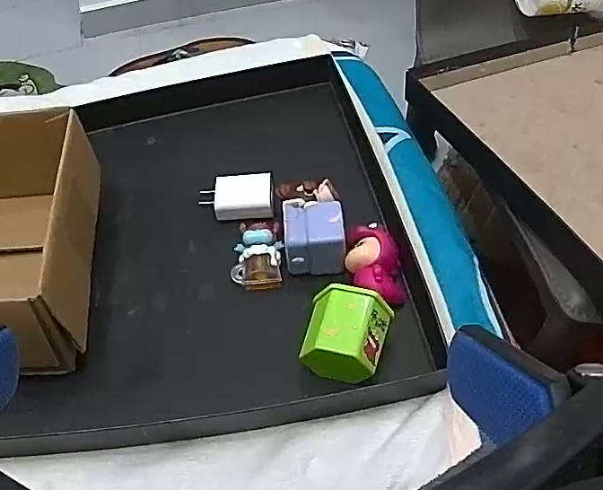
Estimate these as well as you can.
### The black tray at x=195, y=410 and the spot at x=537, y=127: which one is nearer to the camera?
black tray at x=195, y=410

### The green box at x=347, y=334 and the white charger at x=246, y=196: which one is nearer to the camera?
green box

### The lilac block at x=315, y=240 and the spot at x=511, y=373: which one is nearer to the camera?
spot at x=511, y=373

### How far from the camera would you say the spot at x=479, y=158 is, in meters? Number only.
0.593

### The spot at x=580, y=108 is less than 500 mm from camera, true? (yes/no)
no

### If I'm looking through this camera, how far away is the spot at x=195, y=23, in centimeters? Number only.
161.5

